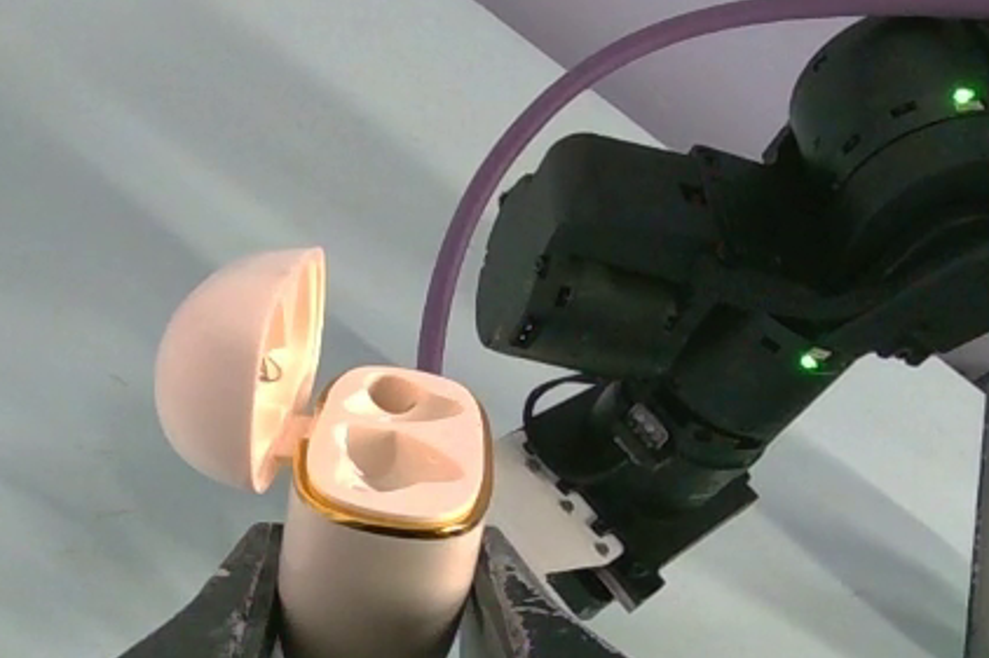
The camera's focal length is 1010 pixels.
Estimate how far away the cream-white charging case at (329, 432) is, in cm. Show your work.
Physical size ≈ 5.0 cm
Endpoints: (238, 260), (446, 653)
Size in pixels = √((446 − 238)² + (653 − 260)²) = 445 px
Depth = focal length × physical size / size in pixels = 1010 × 5.0 / 445 = 11.3 cm
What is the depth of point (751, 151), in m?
0.788
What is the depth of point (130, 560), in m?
0.404
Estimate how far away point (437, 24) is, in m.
0.719
